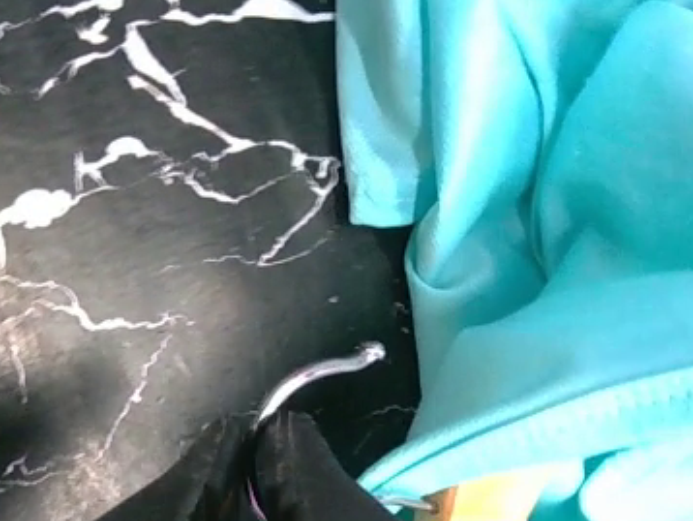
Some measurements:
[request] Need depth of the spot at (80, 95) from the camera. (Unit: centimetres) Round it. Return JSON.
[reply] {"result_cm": 18}
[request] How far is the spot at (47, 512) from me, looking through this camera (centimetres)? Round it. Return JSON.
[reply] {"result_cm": 17}
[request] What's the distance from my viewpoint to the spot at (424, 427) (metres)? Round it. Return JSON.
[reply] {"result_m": 0.18}
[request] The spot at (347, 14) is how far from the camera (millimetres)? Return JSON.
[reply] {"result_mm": 225}
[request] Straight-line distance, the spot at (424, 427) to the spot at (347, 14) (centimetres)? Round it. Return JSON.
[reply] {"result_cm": 12}
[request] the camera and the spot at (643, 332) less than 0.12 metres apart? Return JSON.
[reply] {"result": false}
